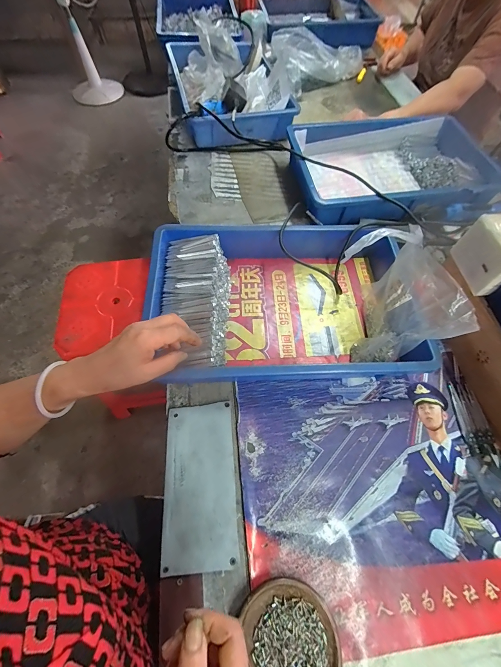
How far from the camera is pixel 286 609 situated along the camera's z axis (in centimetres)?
31.6

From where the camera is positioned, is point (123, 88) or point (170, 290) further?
point (123, 88)

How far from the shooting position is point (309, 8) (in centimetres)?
107.0

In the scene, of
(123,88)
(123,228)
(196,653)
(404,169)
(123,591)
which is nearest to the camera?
(196,653)

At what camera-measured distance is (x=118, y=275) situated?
2.439 ft

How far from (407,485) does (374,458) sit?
0.170 ft

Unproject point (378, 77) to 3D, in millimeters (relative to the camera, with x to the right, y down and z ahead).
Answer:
(418, -836, 909)

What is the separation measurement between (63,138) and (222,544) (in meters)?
2.235

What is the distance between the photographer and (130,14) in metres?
1.853

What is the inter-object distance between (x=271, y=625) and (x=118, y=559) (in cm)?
20.2

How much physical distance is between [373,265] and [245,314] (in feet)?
0.947

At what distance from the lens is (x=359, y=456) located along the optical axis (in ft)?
1.332

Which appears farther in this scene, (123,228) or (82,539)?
(123,228)

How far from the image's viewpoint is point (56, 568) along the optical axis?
241 mm

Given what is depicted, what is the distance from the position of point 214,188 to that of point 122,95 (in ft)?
6.397

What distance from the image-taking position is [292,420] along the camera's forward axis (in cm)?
42.7

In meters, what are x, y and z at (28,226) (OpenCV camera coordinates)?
(-1.114, -0.537, 1.395)

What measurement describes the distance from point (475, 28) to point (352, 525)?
3.917ft

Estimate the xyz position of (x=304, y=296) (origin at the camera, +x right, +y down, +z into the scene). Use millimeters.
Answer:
(102, -70, 524)

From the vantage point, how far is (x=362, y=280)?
54.8 centimetres

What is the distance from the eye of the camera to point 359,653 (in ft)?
1.018

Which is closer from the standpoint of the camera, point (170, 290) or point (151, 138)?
point (170, 290)

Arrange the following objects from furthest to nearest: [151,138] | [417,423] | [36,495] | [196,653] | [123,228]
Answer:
[151,138], [123,228], [36,495], [417,423], [196,653]
